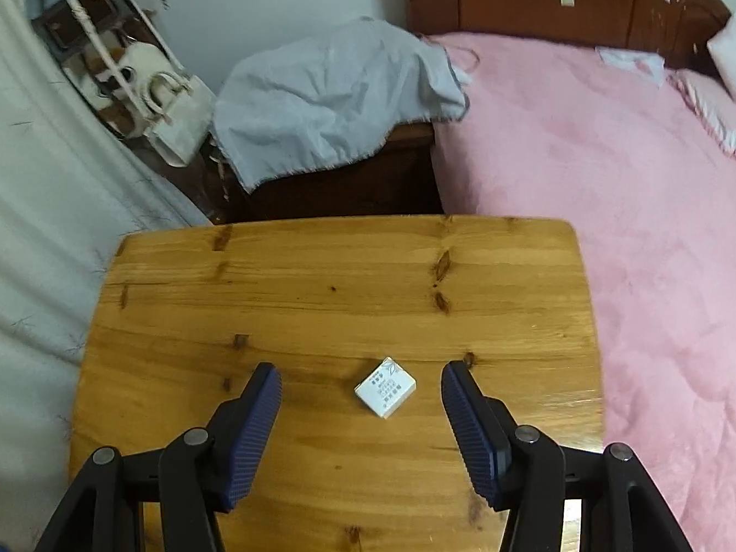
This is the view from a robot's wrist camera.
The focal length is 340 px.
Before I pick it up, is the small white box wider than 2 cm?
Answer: Yep.
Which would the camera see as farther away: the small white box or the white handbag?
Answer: The white handbag.
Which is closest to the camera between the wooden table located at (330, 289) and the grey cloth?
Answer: The wooden table.
